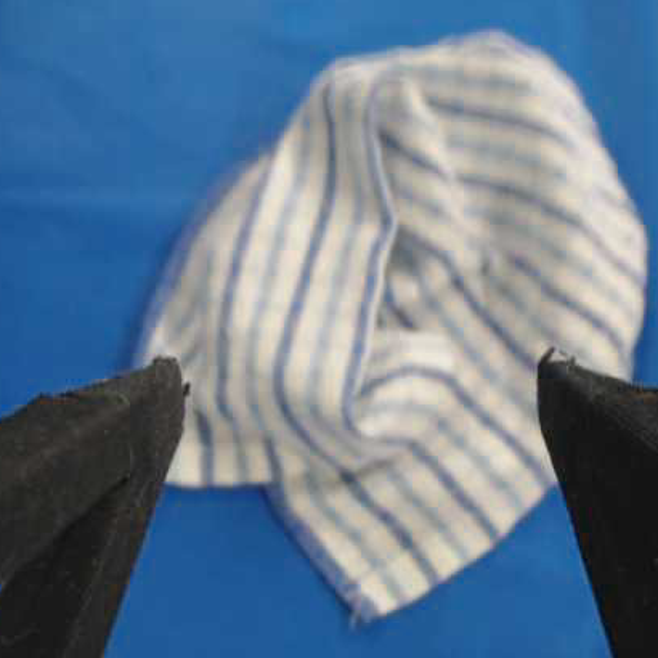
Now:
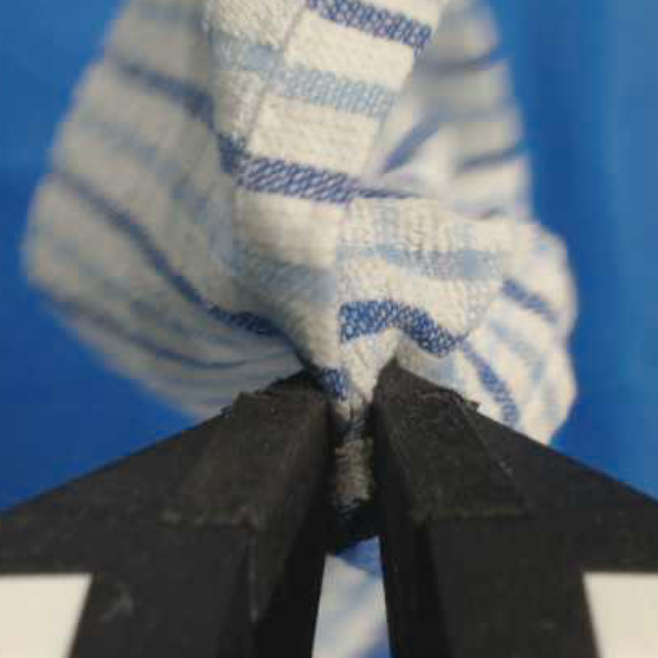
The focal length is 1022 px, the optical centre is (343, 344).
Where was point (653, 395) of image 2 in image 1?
out of view
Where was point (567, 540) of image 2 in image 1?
on the gripper
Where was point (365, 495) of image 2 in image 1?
moved
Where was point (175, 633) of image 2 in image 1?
on the gripper
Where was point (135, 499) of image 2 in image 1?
on the gripper
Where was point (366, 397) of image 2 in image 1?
moved
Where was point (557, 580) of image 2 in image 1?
on the gripper
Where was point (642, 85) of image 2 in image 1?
out of view
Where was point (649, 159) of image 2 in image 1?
out of view
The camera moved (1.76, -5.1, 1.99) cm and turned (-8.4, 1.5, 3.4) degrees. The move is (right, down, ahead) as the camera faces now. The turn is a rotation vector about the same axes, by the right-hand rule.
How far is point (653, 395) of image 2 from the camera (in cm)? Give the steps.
In image 1: out of view, so can't triangulate
Estimated depth ≈ 37.0 cm
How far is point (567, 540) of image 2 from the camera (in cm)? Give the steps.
In image 1: it moves with the camera, so can't triangulate
Estimated depth ≈ 9.0 cm
